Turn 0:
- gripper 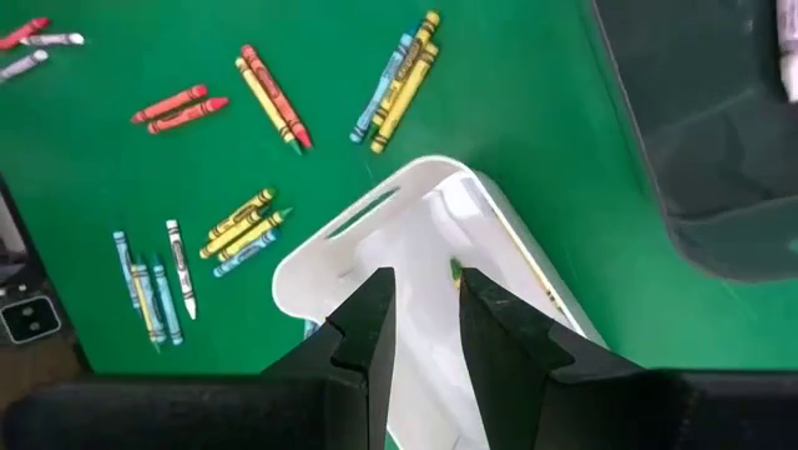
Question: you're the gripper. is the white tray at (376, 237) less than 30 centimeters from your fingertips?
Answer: Yes

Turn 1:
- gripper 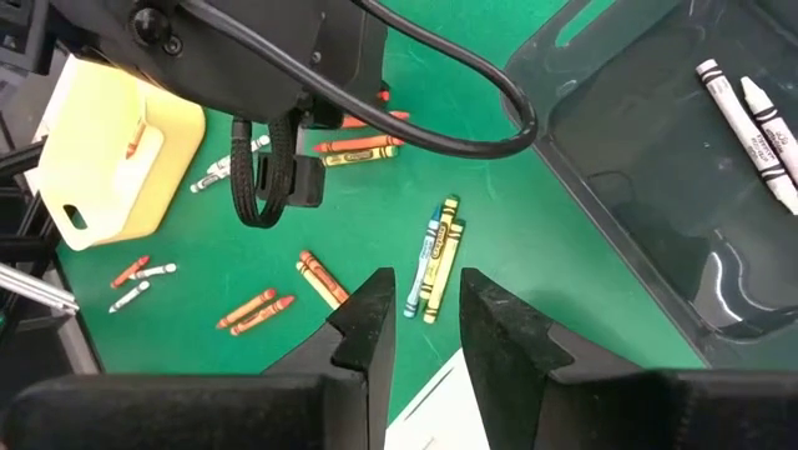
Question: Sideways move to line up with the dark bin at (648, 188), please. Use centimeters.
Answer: 14.0 right

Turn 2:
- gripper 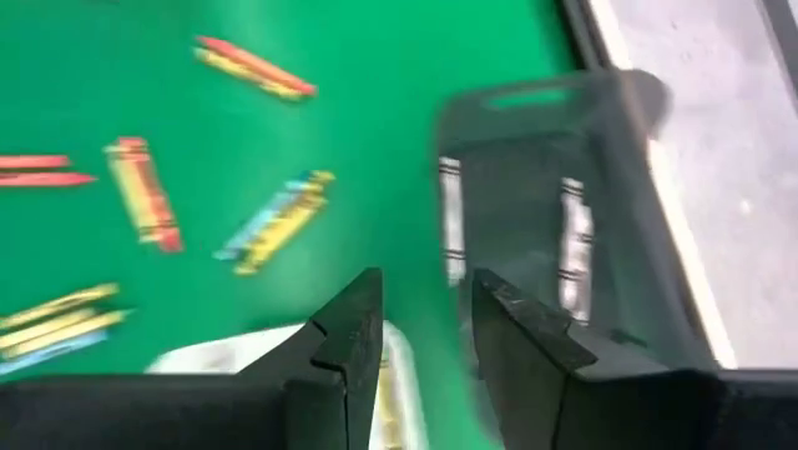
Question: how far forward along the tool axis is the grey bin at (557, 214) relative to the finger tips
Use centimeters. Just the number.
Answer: 18.3

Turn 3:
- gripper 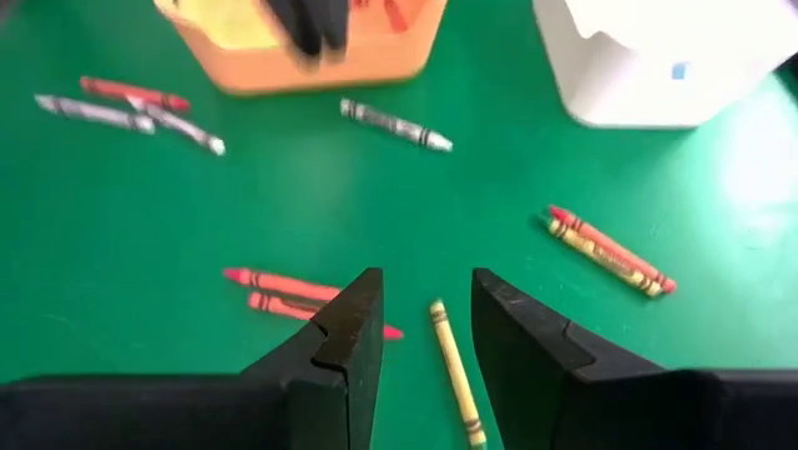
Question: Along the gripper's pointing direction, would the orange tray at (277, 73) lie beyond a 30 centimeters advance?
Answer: No

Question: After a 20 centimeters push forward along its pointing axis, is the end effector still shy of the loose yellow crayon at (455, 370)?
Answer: No

